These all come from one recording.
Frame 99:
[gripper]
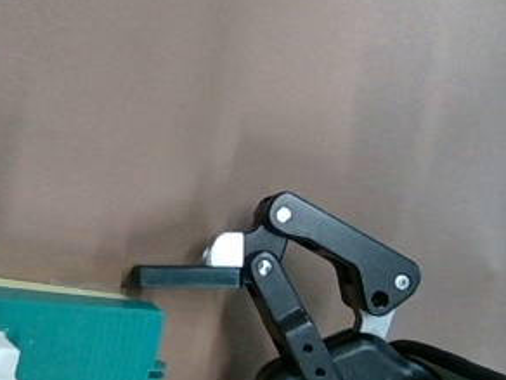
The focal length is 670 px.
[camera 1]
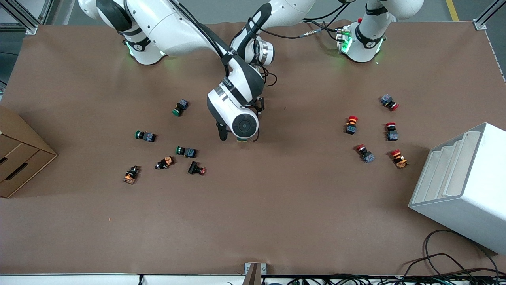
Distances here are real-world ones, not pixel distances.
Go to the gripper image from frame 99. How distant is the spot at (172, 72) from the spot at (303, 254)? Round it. Approximately 10 cm.
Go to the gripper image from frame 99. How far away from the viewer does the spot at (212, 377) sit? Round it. 27 cm.
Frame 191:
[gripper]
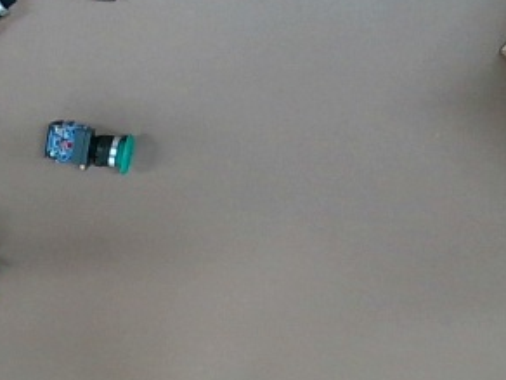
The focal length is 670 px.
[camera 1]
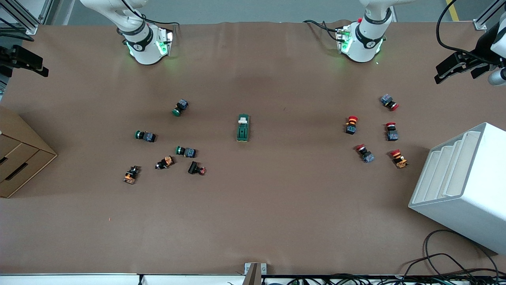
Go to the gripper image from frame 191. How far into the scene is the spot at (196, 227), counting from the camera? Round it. 66 cm from the camera.
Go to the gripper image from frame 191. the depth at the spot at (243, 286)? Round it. About 69 cm.
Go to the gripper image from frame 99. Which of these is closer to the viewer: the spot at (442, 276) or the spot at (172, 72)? The nearer one is the spot at (172, 72).
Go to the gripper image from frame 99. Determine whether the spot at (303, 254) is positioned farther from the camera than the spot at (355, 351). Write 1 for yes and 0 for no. 1
